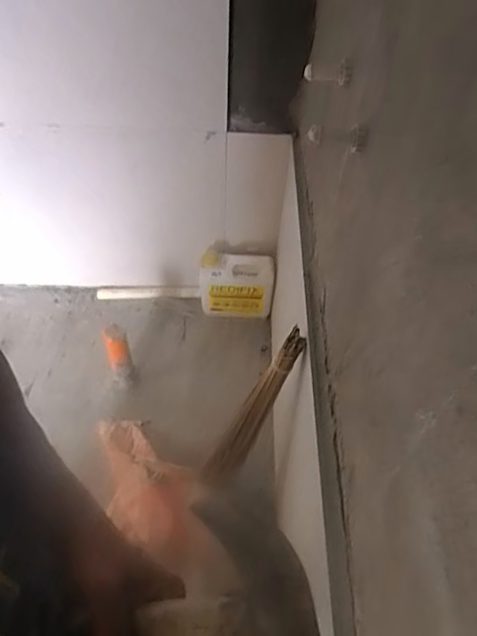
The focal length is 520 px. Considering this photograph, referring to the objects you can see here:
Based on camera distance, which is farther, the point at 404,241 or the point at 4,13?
the point at 4,13

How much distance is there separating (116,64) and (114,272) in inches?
28.04

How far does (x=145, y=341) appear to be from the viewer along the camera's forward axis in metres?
1.647

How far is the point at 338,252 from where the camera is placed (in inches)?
33.49

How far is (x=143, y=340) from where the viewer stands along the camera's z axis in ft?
5.421

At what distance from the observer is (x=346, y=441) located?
2.303 ft

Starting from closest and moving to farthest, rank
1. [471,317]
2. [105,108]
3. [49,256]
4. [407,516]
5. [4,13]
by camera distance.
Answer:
[471,317] < [407,516] < [4,13] < [105,108] < [49,256]

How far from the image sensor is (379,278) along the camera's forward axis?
1.814 feet

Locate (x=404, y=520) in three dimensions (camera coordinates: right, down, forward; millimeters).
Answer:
(148, 180, 473)

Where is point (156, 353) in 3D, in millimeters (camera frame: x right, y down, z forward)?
(-253, 108, 1603)

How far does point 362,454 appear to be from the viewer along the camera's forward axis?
63.7 cm

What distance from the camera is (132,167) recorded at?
1361 millimetres

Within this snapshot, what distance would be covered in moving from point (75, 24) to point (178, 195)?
0.498 m

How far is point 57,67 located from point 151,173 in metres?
0.345

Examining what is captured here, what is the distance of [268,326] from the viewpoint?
1.681m

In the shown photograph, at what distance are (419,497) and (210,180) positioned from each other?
43.18 inches

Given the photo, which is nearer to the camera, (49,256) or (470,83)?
(470,83)

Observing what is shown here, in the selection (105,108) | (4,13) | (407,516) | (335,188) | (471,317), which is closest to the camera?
(471,317)

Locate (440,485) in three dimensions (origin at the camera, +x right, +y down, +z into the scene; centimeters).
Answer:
(14.9, 12.2, 38.8)

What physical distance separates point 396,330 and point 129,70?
3.135ft

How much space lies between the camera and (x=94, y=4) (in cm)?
102.3

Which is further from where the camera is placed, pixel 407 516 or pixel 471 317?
pixel 407 516

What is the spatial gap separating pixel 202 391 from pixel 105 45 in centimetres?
92.6
